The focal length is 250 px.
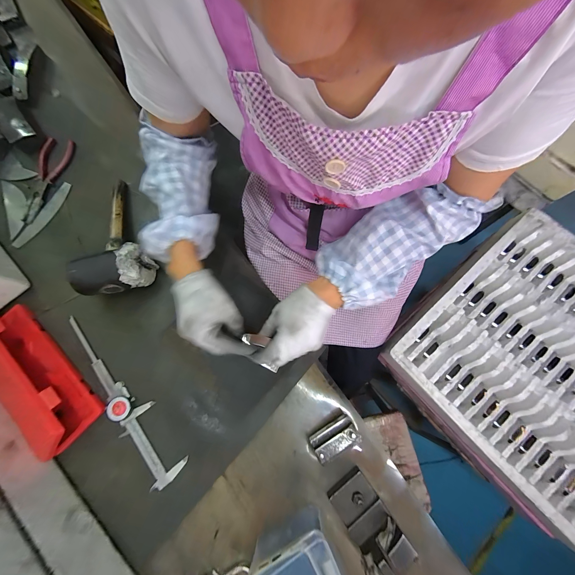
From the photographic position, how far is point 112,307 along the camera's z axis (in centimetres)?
46.1

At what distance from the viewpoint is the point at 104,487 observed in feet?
1.284

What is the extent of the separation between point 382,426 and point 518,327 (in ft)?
1.500

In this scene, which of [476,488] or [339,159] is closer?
[339,159]

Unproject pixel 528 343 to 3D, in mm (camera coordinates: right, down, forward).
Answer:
(575, 133, 597)

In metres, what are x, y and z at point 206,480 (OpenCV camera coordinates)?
(-0.129, 0.307, 0.397)

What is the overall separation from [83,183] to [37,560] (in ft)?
2.004

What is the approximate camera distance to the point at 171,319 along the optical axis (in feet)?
1.455

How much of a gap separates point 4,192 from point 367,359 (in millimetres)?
873

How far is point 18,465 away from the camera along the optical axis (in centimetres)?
36.0

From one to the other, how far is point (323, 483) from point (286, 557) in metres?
0.104

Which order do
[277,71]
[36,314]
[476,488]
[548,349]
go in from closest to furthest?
1. [277,71]
2. [36,314]
3. [548,349]
4. [476,488]

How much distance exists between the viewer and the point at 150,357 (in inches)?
17.14

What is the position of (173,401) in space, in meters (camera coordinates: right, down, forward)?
(-0.192, 0.192, 0.421)

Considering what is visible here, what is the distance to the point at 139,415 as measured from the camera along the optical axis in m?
0.416

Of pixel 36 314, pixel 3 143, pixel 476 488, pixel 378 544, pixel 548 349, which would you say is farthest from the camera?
pixel 476 488

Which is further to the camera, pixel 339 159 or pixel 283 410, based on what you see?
pixel 283 410

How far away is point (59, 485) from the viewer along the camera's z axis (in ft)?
1.241

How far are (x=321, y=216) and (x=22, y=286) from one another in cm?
55.7

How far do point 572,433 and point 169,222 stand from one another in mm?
898

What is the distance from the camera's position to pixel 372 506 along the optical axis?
0.364 meters

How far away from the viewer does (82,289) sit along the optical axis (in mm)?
419
